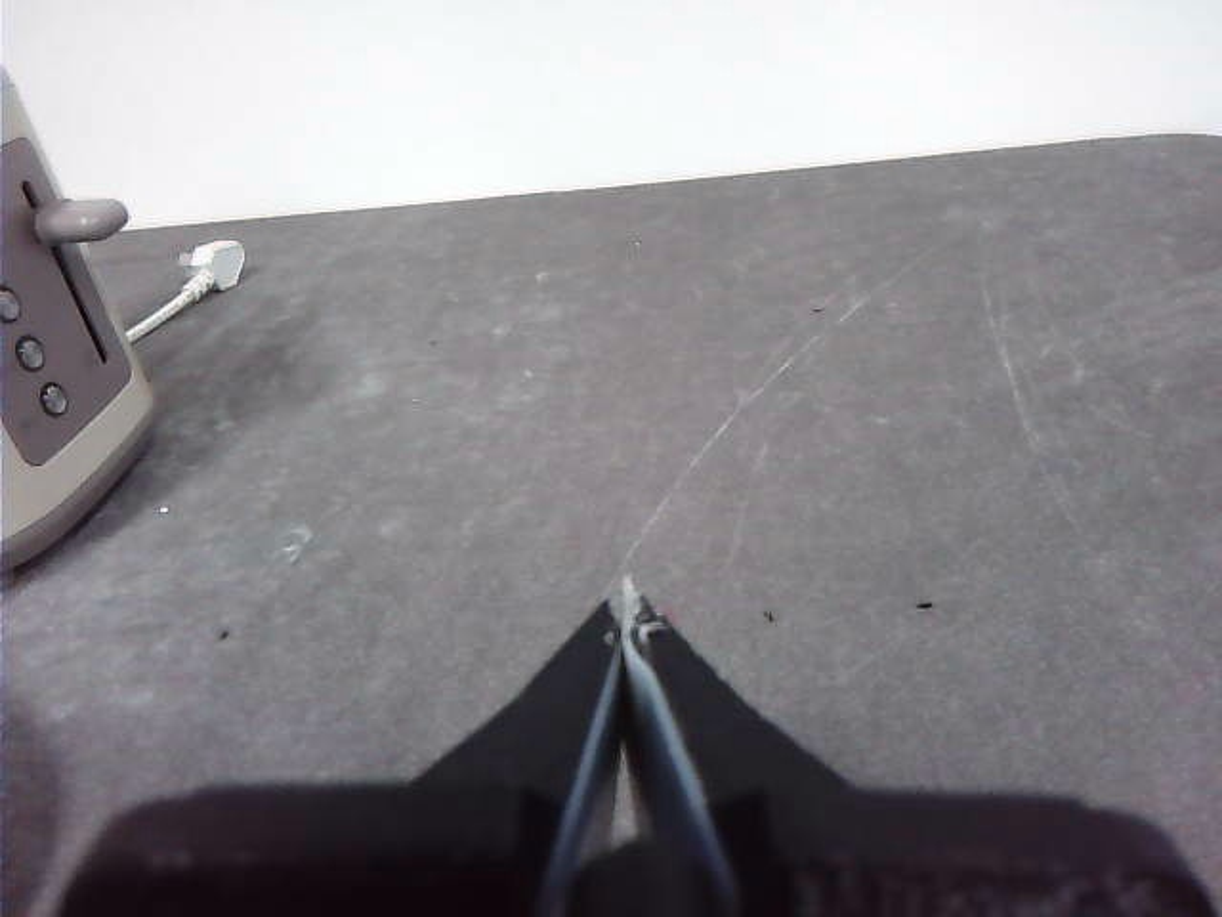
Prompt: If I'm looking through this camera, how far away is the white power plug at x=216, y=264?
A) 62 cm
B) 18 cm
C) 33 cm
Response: A

